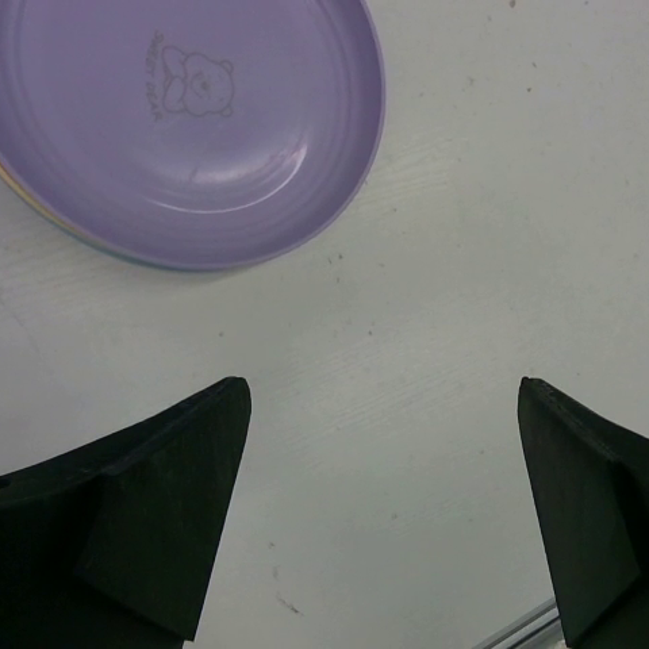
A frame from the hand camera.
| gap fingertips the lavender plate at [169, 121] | 22.3 centimeters |
